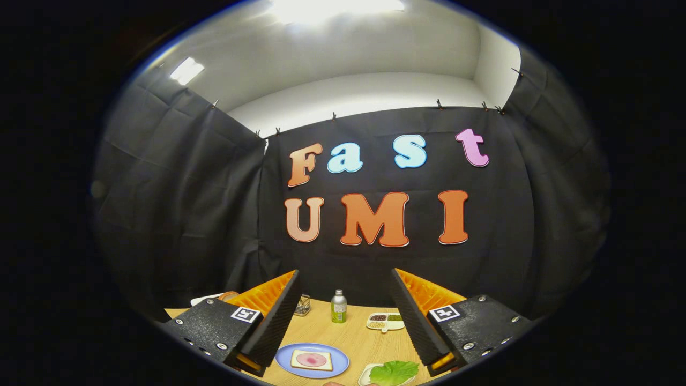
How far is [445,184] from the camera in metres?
0.83

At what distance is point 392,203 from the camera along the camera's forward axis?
89.4 cm

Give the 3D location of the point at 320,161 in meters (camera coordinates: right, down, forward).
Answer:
(-0.192, -0.300, 1.151)

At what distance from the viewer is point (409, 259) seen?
798mm

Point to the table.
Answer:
(353, 335)

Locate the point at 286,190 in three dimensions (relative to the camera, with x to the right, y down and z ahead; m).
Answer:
(-0.439, -0.076, 1.199)

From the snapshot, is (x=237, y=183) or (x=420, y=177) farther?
(x=237, y=183)

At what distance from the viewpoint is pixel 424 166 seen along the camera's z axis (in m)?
0.89

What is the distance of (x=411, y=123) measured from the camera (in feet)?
3.27

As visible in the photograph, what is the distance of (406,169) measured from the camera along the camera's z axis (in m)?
0.92

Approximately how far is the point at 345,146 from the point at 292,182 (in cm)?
46.8

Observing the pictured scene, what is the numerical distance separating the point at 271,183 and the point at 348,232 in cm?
76.2

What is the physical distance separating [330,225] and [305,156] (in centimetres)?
60.5

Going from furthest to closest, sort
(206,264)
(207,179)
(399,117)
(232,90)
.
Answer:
(232,90) > (399,117) > (207,179) > (206,264)

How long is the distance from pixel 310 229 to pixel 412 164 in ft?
2.45

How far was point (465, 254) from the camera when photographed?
702 millimetres

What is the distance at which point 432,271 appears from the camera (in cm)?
74.2

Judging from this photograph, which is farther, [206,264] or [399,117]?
[399,117]
